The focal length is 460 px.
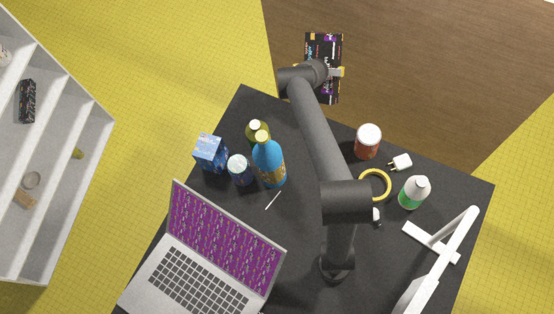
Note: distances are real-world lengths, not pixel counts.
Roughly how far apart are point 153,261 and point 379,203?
2.127ft

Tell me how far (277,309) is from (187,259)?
0.928ft

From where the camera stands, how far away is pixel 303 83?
94.4 centimetres

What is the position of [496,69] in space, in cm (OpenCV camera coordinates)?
(55.7, -22.3, 115.4)

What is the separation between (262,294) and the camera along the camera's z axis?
1193 millimetres

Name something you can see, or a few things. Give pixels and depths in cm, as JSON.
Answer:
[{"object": "can", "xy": [367, 141], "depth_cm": 121.3}, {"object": "laptop", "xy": [204, 263], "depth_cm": 124.9}, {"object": "charger", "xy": [401, 162], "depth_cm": 128.6}, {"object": "bottle", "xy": [414, 191], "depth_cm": 114.3}]

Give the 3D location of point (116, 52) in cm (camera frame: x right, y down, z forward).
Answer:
(-92.1, -59.9, 261.6)

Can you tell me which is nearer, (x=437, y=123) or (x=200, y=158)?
(x=200, y=158)

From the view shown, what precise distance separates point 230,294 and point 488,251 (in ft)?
4.529

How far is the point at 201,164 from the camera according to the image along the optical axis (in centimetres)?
130.9

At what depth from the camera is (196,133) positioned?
2.396 m

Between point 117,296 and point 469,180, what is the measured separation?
1.660 metres

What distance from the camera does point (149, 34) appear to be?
2639mm

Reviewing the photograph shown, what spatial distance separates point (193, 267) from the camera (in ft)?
4.090

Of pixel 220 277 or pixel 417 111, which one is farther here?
pixel 417 111

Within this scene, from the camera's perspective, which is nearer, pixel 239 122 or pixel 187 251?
pixel 187 251

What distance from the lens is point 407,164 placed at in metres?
1.283

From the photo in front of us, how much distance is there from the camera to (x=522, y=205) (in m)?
2.124
